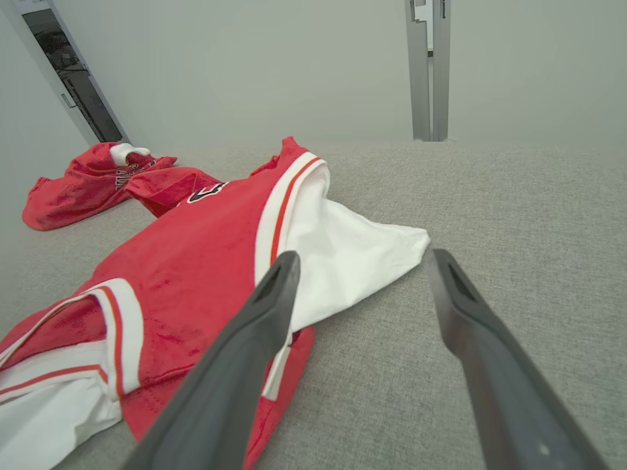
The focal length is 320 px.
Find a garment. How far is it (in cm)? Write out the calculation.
Location: (74, 196)
Endpoints: (79, 156), (110, 207)
Span in pixels = √((110 − 79)² + (207 − 156)²) = 60 px
Physical span ≈ 6.6 cm
Depth = focal length × physical span / span in pixels = 320 × 6.6 / 60 = 35.2 cm
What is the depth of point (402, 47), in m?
0.626
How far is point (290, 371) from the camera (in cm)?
16.4
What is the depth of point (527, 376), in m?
0.064
